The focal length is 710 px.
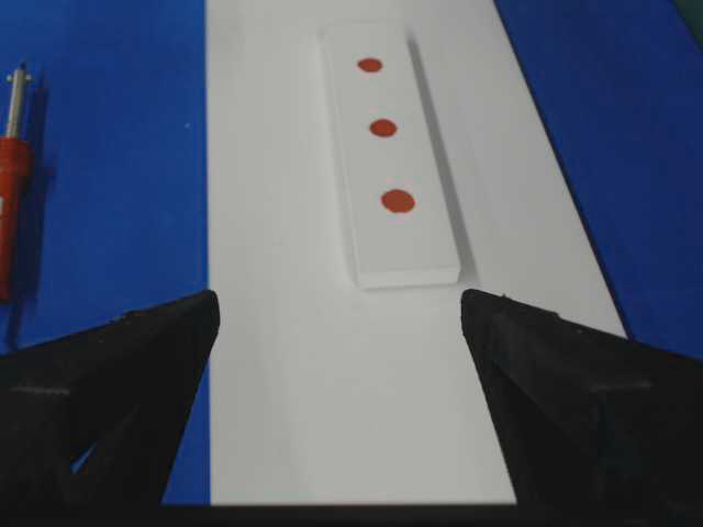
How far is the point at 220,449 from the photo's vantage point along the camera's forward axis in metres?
0.352

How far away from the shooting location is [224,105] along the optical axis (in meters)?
0.496

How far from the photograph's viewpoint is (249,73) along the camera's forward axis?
1.685 feet

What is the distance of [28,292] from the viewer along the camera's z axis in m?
0.400

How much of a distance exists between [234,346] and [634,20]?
1.280ft

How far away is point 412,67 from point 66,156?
23.4cm

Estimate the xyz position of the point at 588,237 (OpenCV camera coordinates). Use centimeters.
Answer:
(14.4, -2.2, 42.7)

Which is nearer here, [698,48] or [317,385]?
[317,385]

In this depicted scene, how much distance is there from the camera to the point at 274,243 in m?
0.425

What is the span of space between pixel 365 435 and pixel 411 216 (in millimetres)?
125

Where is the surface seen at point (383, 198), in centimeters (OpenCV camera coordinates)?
(2.1, -4.3, 41.0)

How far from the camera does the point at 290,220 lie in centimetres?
43.5

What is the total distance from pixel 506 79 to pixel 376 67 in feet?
0.325

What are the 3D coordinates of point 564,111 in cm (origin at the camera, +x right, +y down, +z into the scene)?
(14.7, -11.0, 48.3)

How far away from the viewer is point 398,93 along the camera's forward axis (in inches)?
18.09

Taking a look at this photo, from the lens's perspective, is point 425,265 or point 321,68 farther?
point 321,68

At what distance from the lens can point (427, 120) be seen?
0.481 metres

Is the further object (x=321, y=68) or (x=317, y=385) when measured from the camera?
(x=321, y=68)

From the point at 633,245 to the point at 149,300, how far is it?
27.9 cm

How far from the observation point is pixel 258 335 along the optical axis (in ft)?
1.275

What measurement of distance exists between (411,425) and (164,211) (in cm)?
20.1
